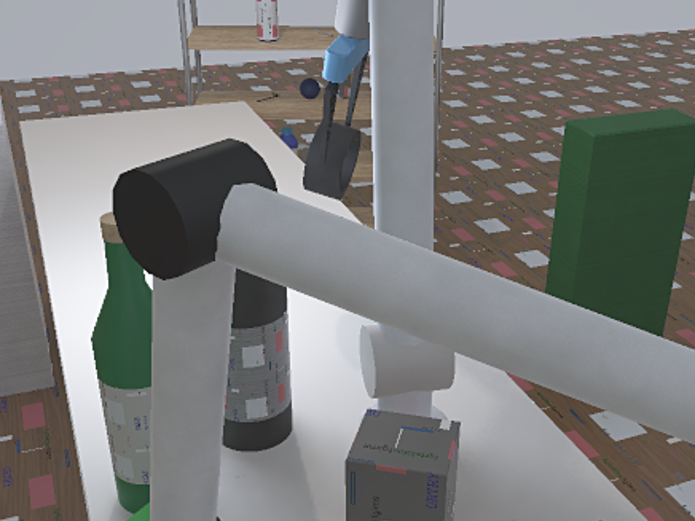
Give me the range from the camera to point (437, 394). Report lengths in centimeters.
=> 103.8 centimetres
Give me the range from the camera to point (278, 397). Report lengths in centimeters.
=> 92.9 centimetres
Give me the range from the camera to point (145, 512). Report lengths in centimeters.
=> 79.1 centimetres
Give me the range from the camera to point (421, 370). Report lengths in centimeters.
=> 86.0 centimetres
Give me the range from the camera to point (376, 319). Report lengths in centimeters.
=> 42.9 centimetres
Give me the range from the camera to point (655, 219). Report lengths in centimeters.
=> 199.8 centimetres
